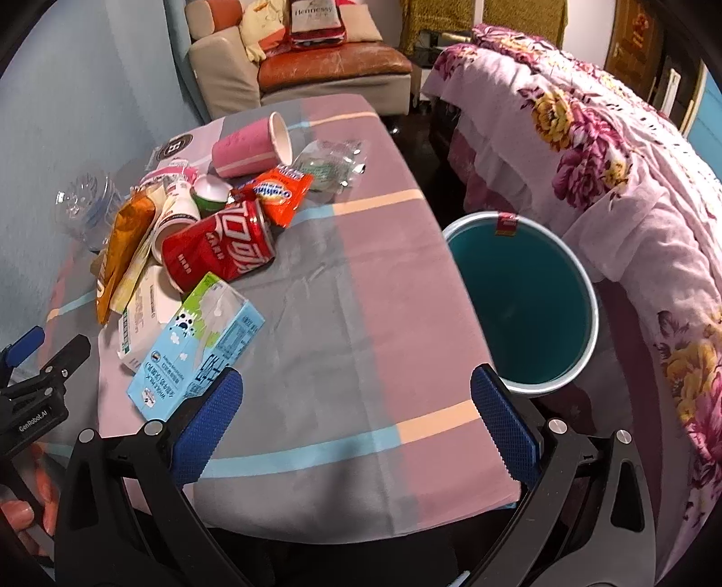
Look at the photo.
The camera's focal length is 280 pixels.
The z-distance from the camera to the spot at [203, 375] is 16.6 cm.
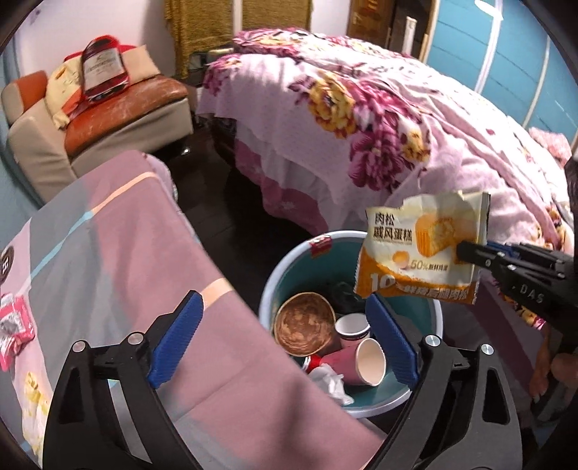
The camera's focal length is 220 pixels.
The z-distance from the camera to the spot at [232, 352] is 15.4 cm.
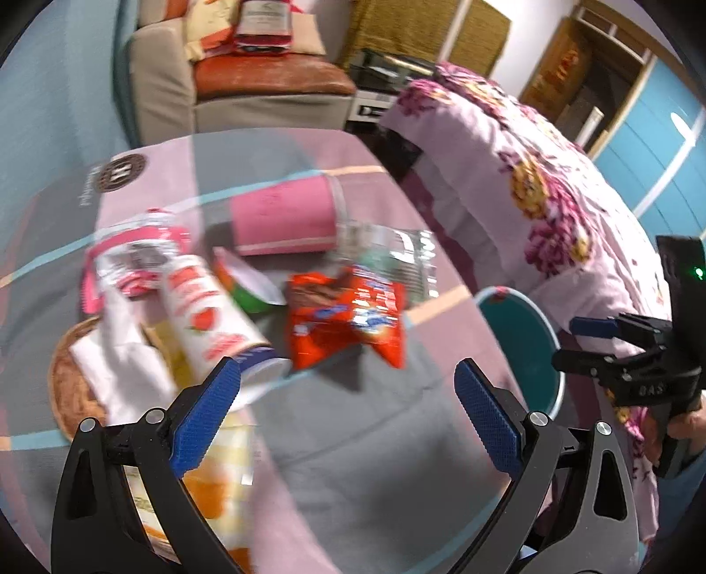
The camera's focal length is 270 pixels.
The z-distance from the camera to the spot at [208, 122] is 77.7 cm.
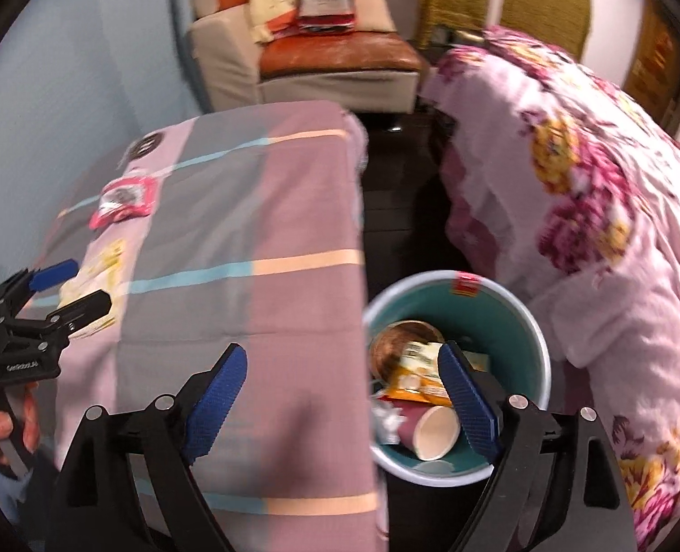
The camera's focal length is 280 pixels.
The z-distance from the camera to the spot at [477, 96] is 41.9 cm.
